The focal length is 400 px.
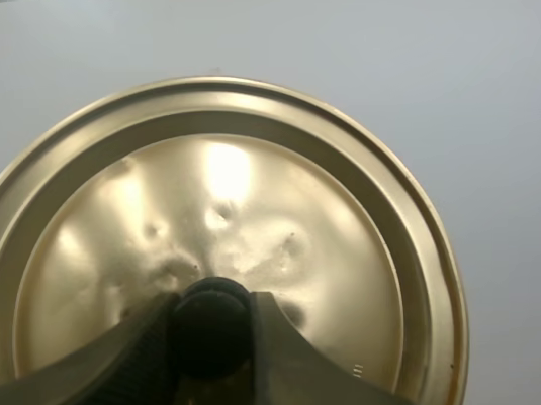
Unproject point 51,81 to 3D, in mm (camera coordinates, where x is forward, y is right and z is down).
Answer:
(335, -191, -106)

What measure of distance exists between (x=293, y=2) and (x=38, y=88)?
232 mm

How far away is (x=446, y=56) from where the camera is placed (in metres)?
0.320

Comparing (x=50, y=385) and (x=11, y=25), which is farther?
(x=11, y=25)

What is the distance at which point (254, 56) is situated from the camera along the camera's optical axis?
330 millimetres

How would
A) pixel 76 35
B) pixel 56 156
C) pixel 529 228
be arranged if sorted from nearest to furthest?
pixel 56 156 < pixel 529 228 < pixel 76 35

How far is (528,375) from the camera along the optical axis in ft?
0.900

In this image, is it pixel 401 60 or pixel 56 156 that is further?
pixel 401 60

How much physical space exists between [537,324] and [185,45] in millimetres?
347

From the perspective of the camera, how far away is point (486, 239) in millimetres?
290

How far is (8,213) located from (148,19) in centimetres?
26.0

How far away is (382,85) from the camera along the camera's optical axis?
1.042ft

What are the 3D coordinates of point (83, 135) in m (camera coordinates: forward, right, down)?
(0.150, -0.072, -0.026)

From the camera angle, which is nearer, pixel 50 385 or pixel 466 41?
pixel 50 385

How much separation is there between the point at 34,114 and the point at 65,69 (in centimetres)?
4.8

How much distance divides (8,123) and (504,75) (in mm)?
409

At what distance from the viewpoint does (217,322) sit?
11.6cm

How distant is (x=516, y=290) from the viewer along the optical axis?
28.4cm

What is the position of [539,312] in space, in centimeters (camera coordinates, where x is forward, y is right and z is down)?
(28.1, 19.1, 7.8)

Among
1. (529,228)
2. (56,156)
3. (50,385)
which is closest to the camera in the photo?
(50,385)

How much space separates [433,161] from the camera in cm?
30.3

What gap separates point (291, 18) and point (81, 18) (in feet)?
0.613

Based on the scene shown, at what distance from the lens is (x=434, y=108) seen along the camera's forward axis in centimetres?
31.0
